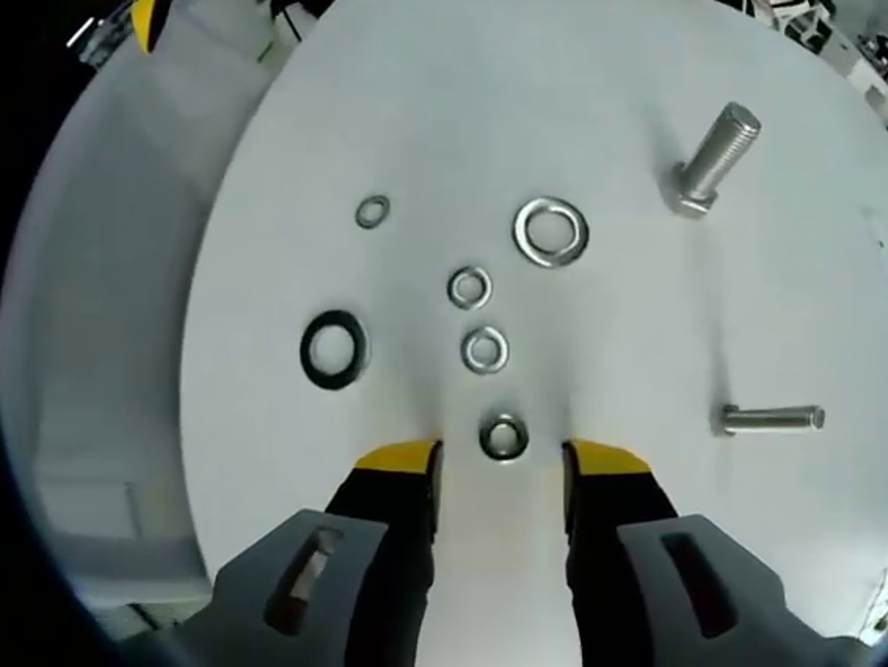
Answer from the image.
Operator: If the gripper were lined up over the small washer near 469,303 but meant to reach the large bolt near 735,127, which way should it shift in the image, left or right?
Robot: right
Operator: If y counts upward from the bottom of the image, does min(y of the large bolt near 735,127, y of the small washer near 469,303) equal the y of the large bolt near 735,127?
Robot: no
Operator: Working right-to-left across the frame, which of the small washer near 469,303 and the large bolt near 735,127 gets handled last, the small washer near 469,303 or the large bolt near 735,127?
Robot: the small washer
